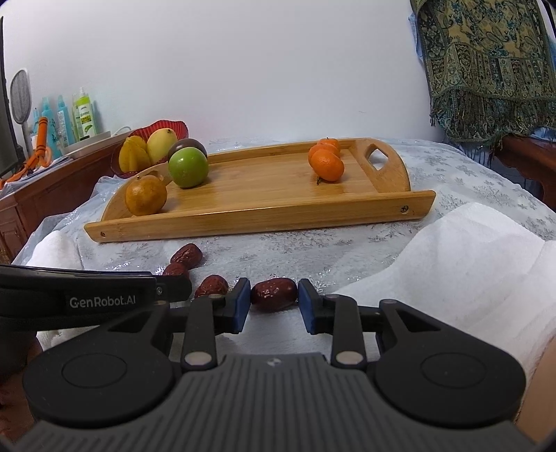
Edge to edge, the green apple at column 188, row 165 spans 5.7 centimetres.
Measured from the camera, the green apple at column 188, row 165 is 33.8 centimetres away.
In camera coordinates, the wooden tray has a depth of 31.5 centimetres.
